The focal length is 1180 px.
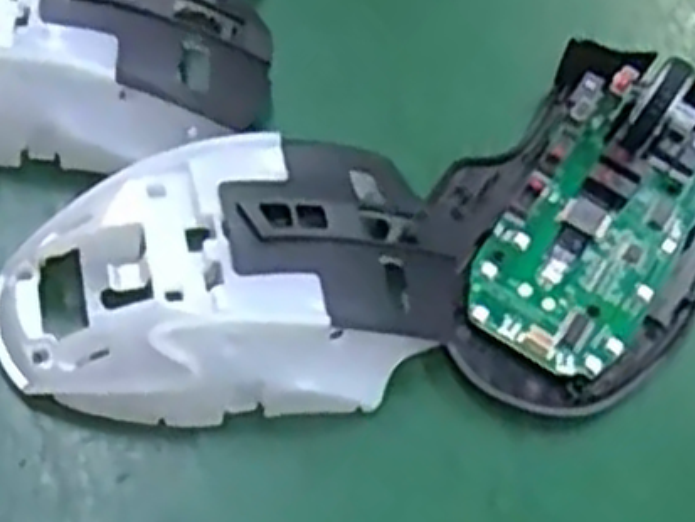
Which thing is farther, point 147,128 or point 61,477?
point 147,128

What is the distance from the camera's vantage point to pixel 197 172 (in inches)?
11.04

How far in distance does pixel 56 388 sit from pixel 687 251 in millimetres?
174

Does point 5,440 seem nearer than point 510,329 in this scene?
Yes

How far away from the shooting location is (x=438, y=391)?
11.85 inches

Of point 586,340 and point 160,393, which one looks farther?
point 586,340

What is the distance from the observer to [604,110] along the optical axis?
338 millimetres

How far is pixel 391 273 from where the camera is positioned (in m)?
0.291

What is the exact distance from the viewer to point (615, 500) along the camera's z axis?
297 mm

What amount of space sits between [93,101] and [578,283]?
0.135 m

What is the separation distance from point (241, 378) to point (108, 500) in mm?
43

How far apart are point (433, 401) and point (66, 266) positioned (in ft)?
0.324

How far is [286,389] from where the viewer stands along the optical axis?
0.280 meters

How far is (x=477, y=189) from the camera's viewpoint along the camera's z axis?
33.0 centimetres

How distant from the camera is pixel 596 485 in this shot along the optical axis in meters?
0.298

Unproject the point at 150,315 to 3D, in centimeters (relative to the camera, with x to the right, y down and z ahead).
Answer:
(-4.5, 1.2, 26.6)

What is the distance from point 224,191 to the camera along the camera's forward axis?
27.8 centimetres

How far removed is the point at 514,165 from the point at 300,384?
9.7 centimetres

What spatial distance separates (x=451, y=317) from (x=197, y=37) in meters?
0.101

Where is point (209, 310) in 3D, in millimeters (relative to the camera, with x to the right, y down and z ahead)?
(-32, 11, 268)

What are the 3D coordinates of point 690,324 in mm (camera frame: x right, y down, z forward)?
(91, 17, 323)
